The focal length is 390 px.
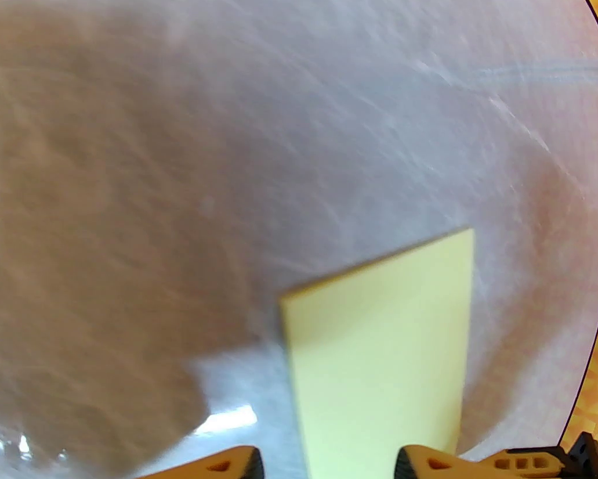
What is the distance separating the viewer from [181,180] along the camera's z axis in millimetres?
85

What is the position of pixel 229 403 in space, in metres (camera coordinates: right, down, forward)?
(-0.020, 0.045, 0.101)

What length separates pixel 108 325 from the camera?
0.261ft

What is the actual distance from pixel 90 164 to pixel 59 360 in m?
0.044

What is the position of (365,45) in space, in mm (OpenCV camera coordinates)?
(20, -61, 109)

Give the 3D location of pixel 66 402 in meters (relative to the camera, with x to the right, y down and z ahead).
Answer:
(-0.057, 0.038, 0.074)

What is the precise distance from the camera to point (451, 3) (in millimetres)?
131

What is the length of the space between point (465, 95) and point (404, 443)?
0.157 metres

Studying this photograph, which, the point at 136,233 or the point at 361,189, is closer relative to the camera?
the point at 136,233

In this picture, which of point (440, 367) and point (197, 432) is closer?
point (197, 432)

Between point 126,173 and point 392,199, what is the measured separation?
83mm

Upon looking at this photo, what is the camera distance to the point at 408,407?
15.3 cm

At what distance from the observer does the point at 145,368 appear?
86 mm

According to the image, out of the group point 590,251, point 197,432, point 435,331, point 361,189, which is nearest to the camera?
point 197,432

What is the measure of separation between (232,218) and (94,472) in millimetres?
79

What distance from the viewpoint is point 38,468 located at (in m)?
0.069

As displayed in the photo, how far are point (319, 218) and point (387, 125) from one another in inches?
1.53

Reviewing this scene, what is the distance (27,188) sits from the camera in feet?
0.213

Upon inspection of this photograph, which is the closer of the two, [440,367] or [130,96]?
[130,96]

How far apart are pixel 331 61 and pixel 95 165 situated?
70 millimetres

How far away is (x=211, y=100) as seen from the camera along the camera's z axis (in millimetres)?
86

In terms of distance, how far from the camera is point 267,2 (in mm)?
88

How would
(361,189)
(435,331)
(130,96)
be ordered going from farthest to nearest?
1. (435,331)
2. (361,189)
3. (130,96)
